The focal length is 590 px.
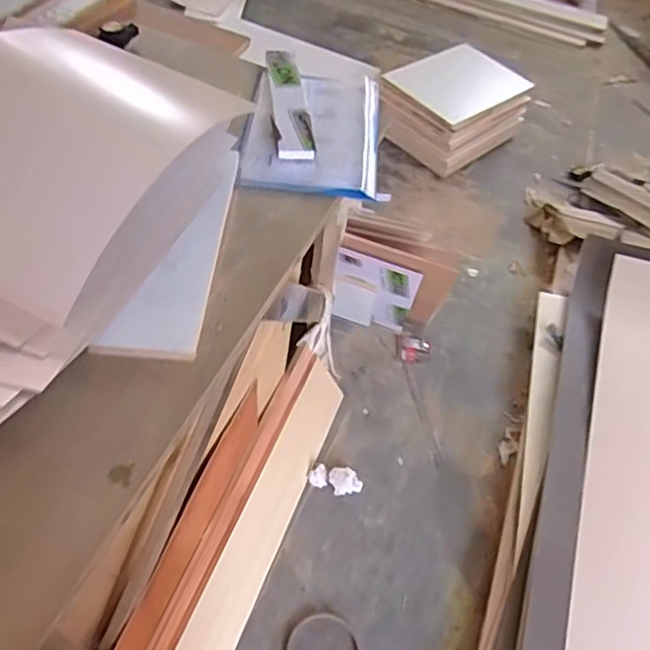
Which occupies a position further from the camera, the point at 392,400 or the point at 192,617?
the point at 392,400

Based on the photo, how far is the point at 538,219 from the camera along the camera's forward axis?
2257 millimetres

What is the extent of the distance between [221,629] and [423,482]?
1.971ft

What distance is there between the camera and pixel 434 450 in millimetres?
1586

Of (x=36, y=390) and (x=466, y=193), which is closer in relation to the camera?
(x=36, y=390)

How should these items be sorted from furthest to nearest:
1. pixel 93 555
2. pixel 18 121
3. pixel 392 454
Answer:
pixel 392 454 > pixel 18 121 > pixel 93 555

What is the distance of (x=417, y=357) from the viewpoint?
5.920ft

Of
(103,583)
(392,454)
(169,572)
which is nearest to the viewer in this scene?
(103,583)

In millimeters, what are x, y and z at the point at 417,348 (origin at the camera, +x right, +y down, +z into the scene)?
(286, 72, 1819)

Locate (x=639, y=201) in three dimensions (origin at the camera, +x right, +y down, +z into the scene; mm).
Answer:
(1296, -508, 2420)

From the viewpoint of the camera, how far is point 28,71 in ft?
3.451

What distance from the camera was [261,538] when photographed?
1361 mm

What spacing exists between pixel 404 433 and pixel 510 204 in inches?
46.13

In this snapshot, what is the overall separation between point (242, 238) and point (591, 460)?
1149 mm

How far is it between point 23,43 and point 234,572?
3.615 ft

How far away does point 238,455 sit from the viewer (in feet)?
4.475

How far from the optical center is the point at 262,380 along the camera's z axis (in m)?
1.399

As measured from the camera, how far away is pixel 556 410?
5.411 feet

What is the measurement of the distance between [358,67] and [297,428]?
85.9cm

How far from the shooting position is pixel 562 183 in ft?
8.108

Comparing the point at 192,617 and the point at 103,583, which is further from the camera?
the point at 192,617

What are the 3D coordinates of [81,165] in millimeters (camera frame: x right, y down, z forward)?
(-524, -343, 1267)

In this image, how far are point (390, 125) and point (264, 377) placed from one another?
1434 millimetres
